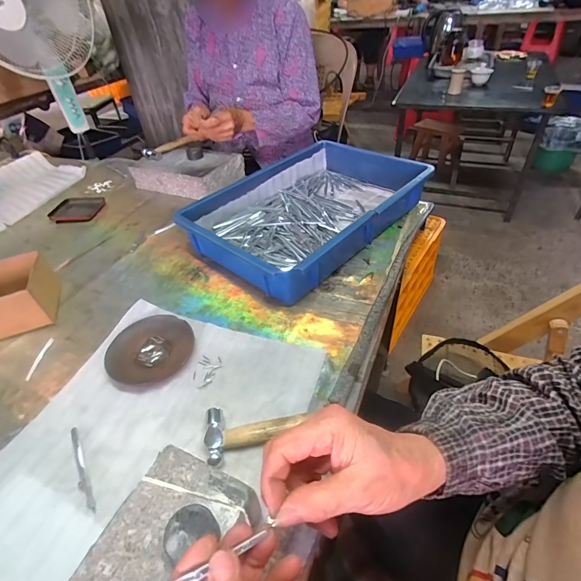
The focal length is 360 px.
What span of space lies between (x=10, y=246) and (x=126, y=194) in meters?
0.28

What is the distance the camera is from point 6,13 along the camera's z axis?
0.97 m

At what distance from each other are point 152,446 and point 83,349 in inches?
7.97

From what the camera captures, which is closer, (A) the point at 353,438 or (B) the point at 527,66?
(A) the point at 353,438

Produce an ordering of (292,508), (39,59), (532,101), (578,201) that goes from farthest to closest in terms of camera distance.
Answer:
(578,201) > (532,101) > (39,59) > (292,508)

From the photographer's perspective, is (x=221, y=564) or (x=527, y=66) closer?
(x=221, y=564)

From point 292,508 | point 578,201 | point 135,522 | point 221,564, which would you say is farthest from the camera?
point 578,201

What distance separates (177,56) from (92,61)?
53.3cm

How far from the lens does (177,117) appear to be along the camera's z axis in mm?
1688

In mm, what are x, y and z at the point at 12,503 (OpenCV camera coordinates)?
(-279, 213, 360)

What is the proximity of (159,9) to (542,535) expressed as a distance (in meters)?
1.89

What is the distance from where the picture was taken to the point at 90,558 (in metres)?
0.28

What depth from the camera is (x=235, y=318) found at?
21.17 inches

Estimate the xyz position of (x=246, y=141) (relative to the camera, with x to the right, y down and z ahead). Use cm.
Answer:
(-12.6, -42.1, 101.5)

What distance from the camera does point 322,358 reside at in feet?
1.56

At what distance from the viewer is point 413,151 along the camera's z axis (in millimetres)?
2322

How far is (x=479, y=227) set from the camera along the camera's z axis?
1653mm

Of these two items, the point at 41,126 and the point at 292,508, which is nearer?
the point at 292,508

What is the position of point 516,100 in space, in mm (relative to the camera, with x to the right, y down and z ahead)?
(847, -713, 1349)

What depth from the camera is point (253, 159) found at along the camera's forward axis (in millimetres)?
1029

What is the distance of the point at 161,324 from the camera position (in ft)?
1.70

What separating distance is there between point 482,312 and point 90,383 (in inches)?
47.60

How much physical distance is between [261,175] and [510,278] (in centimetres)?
111.5
